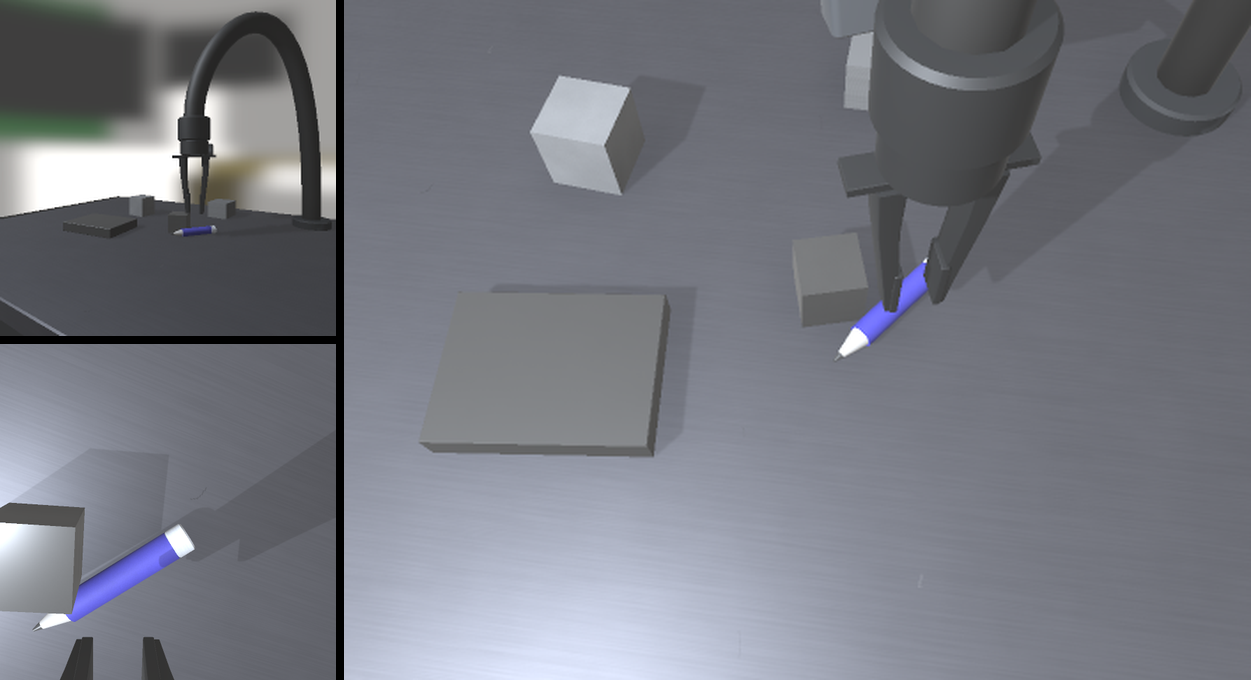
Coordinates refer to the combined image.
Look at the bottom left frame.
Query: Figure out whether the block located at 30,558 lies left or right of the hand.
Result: left
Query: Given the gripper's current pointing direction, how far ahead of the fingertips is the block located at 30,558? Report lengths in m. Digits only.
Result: 0.011
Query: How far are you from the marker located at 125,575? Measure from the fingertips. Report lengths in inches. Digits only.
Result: 1.8
